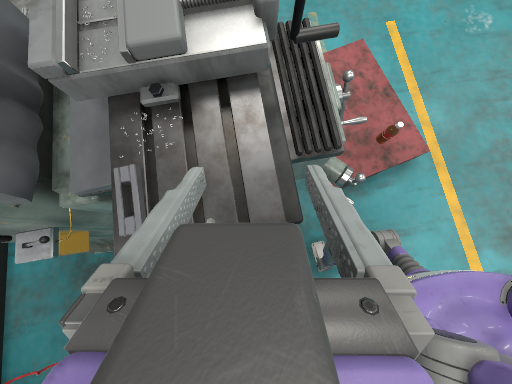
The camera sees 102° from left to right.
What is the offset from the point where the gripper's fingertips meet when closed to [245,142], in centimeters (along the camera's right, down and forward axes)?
(-1.5, -6.3, 15.4)

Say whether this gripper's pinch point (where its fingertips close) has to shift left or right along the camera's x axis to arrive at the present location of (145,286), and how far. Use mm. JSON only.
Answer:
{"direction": "left", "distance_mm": 19}

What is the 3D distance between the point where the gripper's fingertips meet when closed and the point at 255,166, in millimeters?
148

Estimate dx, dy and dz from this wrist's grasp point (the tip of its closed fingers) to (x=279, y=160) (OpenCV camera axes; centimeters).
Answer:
(4.7, -4.8, 23.6)

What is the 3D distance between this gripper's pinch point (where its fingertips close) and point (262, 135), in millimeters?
172

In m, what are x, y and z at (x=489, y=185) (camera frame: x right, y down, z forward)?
(1.543, -0.043, 1.373)

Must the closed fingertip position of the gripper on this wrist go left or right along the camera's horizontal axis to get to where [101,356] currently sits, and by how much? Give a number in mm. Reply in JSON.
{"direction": "left", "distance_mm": 33}

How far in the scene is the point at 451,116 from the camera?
4.815 ft

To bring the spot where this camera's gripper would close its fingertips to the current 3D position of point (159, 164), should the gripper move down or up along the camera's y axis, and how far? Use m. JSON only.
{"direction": "up", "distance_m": 0.029}

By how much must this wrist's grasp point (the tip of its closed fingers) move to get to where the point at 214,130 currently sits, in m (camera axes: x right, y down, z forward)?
(-0.064, -0.083, 0.158)

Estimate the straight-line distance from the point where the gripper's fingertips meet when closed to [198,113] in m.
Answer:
0.219

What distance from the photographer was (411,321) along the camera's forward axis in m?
0.061

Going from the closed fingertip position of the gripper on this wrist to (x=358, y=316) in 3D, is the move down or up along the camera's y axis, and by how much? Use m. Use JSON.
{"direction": "down", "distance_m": 0.044}

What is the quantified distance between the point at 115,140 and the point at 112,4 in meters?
0.197

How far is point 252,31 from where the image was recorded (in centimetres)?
29.3

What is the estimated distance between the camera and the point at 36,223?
21.31 inches

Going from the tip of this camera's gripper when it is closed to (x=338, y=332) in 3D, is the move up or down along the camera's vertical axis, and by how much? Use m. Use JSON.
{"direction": "down", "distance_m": 0.046}

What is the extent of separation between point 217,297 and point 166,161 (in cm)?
32.0

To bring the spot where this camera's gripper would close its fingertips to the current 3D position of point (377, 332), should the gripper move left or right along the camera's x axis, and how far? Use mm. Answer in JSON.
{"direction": "right", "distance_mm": 29}

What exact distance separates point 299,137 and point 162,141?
0.288 meters
